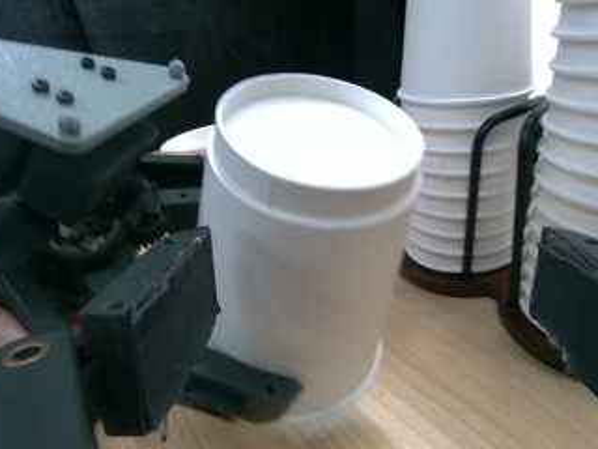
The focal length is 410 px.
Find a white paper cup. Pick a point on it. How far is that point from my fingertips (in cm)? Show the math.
Where the fingertips would meet: at (369, 247), depth ≈ 11.2 cm
White paper cup: at (307, 206), depth ≈ 10.2 cm
Forward = object depth − fingertip depth = 10.2 − 11.2 = -1.0 cm
Right of the fingertips ≈ -1.6 cm
Down from the fingertips ≈ -1.1 cm
Distance = √(forward² + right² + down²) = √((-1.0)² + (-1.6)² + (-1.1)²) = 2.2 cm
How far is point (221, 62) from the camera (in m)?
1.186
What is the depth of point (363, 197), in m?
0.104
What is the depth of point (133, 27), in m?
1.034
